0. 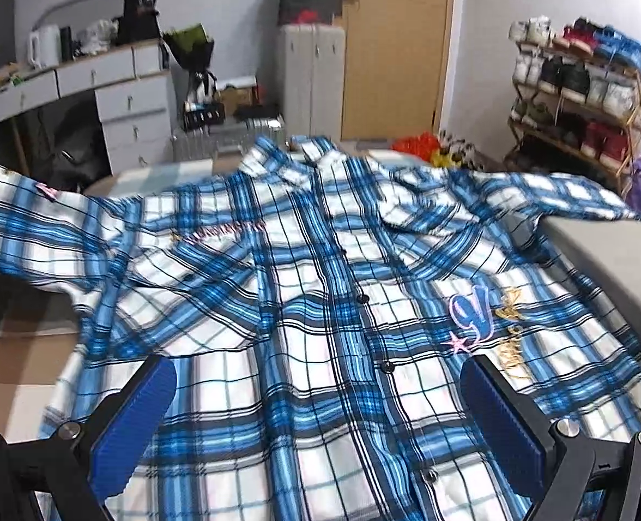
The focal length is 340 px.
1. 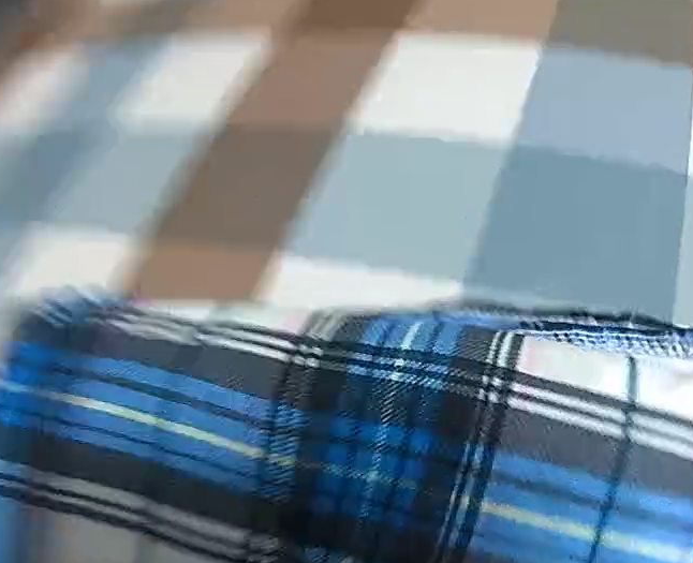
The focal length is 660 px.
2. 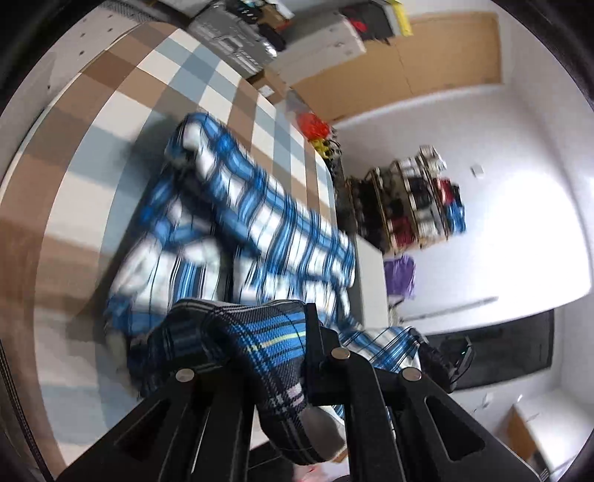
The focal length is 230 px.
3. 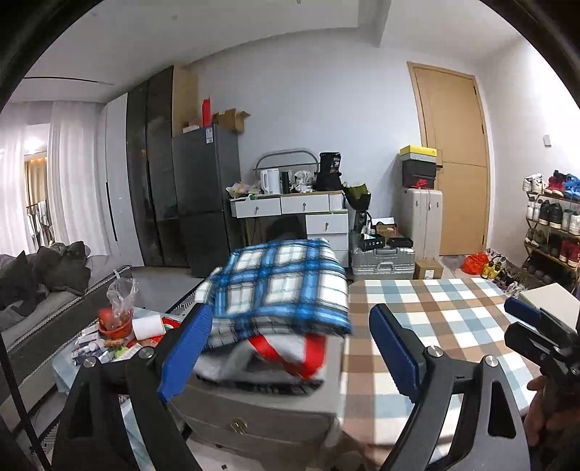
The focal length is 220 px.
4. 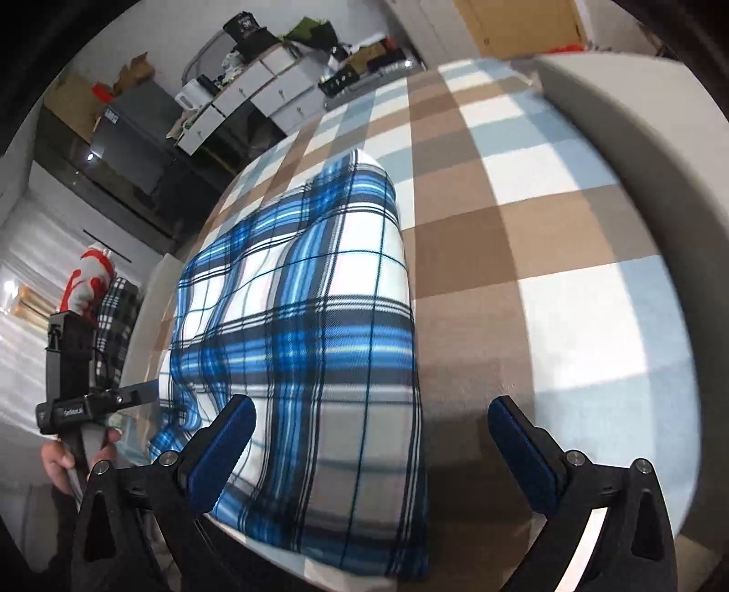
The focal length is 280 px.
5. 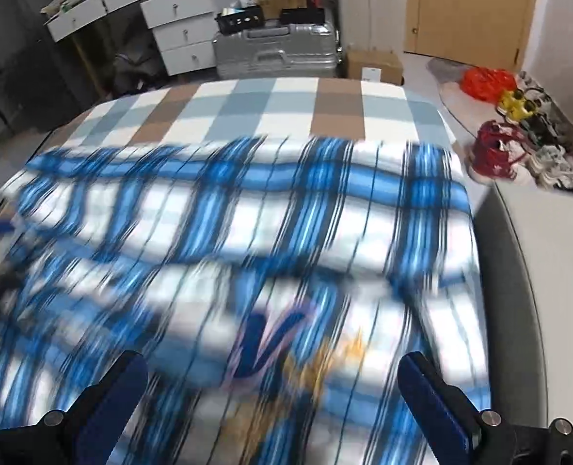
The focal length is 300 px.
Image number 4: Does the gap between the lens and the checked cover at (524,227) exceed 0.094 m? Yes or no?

yes

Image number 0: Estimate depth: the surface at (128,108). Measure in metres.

1.23 m from the camera.

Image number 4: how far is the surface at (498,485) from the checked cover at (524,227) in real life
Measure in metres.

Best guess: 0.14 m.

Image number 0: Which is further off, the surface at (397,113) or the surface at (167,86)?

Looks like the surface at (397,113).

